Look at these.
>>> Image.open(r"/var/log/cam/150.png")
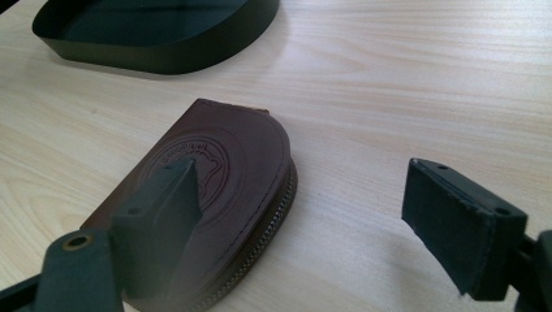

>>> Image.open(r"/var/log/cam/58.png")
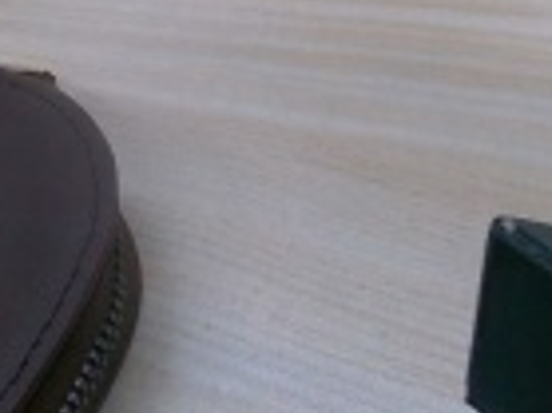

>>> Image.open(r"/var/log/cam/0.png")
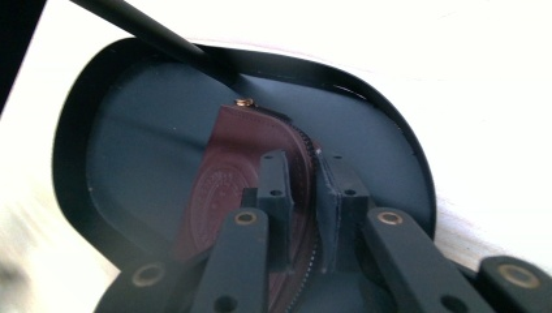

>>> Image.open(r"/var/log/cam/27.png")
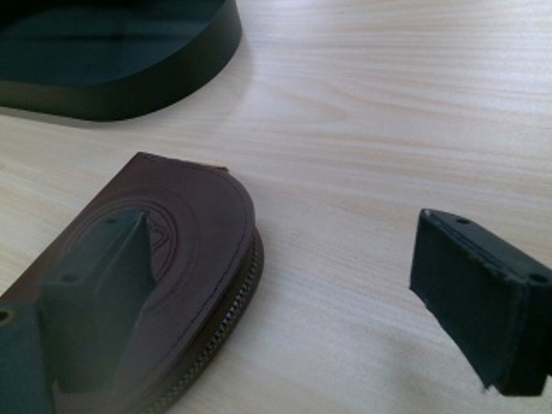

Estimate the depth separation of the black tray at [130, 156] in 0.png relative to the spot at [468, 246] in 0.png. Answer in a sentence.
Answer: Taking the spot at [468, 246] in 0.png as the reference, the black tray at [130, 156] in 0.png is farther away by 114 mm.
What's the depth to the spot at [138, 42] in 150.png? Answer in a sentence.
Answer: By my estimate, the spot at [138, 42] in 150.png is 285 mm from the camera.
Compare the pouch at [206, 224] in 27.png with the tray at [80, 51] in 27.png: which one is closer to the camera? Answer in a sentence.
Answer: Looking at the pouch at [206, 224] in 27.png and the tray at [80, 51] in 27.png, the camera sits closer to the pouch.
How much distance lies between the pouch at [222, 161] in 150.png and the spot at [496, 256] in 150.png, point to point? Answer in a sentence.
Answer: The 3D distance between the pouch at [222, 161] in 150.png and the spot at [496, 256] in 150.png comes to 113 mm.
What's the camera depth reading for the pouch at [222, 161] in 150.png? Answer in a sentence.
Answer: From where the picture was taken, the pouch at [222, 161] in 150.png is about 143 mm away.
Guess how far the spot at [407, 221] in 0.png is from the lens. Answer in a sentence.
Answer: The picture puts the spot at [407, 221] in 0.png at a depth of 70 mm.
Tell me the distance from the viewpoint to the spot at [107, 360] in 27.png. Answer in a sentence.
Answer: The distance between the lens and the spot at [107, 360] in 27.png is 70 mm.
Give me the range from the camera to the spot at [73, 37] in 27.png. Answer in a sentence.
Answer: The z-distance from the camera to the spot at [73, 37] in 27.png is 318 mm.
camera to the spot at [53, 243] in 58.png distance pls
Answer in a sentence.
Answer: The spot at [53, 243] in 58.png is at a depth of 132 mm.
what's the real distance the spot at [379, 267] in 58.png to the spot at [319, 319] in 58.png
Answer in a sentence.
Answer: The spot at [379, 267] in 58.png and the spot at [319, 319] in 58.png sit about 14 mm from each other.
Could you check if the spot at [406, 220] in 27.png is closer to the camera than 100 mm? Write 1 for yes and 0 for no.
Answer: 0
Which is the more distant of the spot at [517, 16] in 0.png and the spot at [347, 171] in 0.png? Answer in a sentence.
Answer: Checking the spot at [517, 16] in 0.png against the spot at [347, 171] in 0.png, the farther from the camera turns out to be the spot at [517, 16] in 0.png.
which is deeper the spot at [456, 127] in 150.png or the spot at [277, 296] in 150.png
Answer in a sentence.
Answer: When the spot at [456, 127] in 150.png and the spot at [277, 296] in 150.png are compared by camera distance, the farther is the spot at [456, 127] in 150.png.
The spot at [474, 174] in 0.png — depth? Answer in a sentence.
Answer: The depth of the spot at [474, 174] in 0.png is 126 mm.
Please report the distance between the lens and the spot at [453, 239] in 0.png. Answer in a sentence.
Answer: The distance from the camera to the spot at [453, 239] in 0.png is 126 mm.
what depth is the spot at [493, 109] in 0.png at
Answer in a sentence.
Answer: The estimated depth of the spot at [493, 109] in 0.png from the camera is 127 mm.
